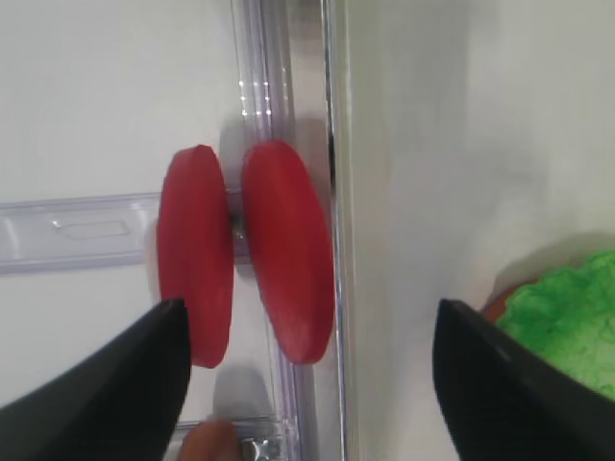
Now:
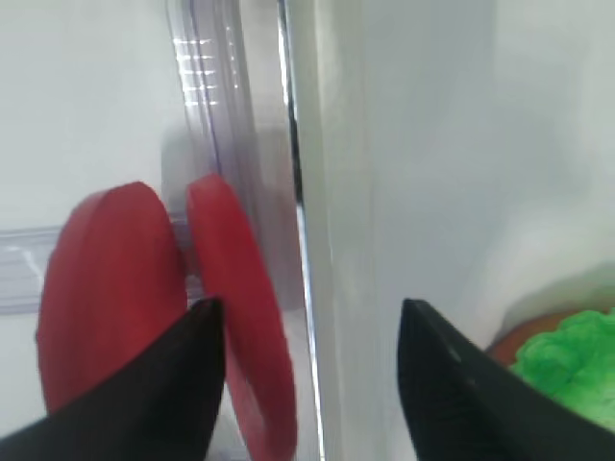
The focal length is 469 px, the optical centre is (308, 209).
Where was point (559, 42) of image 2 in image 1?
[530, 51]
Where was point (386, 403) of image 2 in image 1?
[396, 360]
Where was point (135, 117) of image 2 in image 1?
[202, 106]
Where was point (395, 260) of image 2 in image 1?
[404, 228]
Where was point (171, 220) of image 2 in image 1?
[226, 189]
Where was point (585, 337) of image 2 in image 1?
[561, 289]
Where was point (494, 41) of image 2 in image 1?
[480, 50]
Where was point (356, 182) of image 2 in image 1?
[374, 161]
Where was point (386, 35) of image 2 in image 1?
[398, 44]
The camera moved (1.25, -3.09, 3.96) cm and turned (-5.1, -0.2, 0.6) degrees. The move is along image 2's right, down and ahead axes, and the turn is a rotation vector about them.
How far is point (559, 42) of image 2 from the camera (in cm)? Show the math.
Same point in image 1: (530, 51)
Lens distortion: small
Corrected for the turn = (530, 51) rotated by (5.1, 0.2, -0.6) degrees = (538, 0)
Shift in y = 0 - 42 = -42 px
Pixels from centre = 0 - 209 = -209 px
Depth = (focal length * move down - pixels from centre * move ahead) / shift = (469 * (-3.09) - (-209) * 3.96) / (-42) = (-1449.21 - (-827.64)) / (-42) = -621.57 / (-42) = 14.8 cm
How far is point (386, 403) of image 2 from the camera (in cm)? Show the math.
Same point in image 1: (396, 360)
Lens distortion: small
Corrected for the turn = (396, 360) rotated by (5.1, 0.2, -0.6) degrees = (397, 314)
Shift in y = 314 - 403 = -89 px
Pixels from centre = 314 - 209 = 105 px
Depth = (focal length * move down - pixels from centre * move ahead) / shift = (469 * (-3.09) - 105 * 3.96) / (-89) = (-1449.21 - 415.8) / (-89) = -1865.01 / (-89) = 21.0 cm
